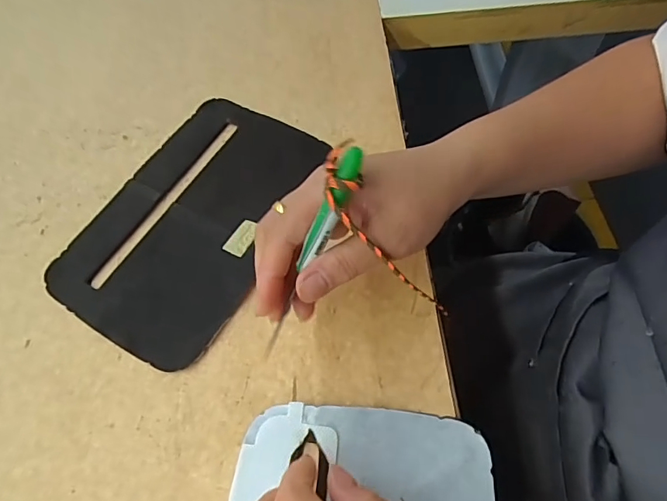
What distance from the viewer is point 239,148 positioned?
355mm

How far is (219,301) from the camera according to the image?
0.958ft

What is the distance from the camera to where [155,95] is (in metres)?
0.390

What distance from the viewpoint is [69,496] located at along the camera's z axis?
247mm

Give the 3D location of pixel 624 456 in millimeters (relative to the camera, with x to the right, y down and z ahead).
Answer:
(162, 115, 259)

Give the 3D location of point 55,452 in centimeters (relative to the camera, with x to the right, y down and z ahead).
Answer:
(-15.4, 11.1, 25.7)

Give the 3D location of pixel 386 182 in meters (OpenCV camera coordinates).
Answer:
(0.026, -0.033, 0.230)

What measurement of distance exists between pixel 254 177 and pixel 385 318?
5.67 inches

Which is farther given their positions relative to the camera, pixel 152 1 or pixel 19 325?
pixel 152 1

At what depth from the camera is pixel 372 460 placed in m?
0.240

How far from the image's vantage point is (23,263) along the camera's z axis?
31.9cm

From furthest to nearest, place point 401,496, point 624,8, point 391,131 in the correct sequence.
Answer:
point 624,8 → point 391,131 → point 401,496

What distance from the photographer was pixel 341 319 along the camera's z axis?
0.283 metres

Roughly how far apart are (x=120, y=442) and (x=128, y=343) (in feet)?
0.183

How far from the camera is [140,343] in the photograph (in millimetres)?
282

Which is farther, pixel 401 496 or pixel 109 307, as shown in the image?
pixel 109 307

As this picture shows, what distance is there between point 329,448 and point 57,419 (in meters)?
0.158

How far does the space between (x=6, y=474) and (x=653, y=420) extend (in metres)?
0.348

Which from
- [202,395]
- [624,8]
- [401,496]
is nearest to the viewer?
[401,496]

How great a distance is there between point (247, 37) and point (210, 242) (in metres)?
0.210

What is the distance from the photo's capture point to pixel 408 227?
0.230 meters

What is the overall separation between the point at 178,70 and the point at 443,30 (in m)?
0.242

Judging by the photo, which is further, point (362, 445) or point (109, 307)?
point (109, 307)
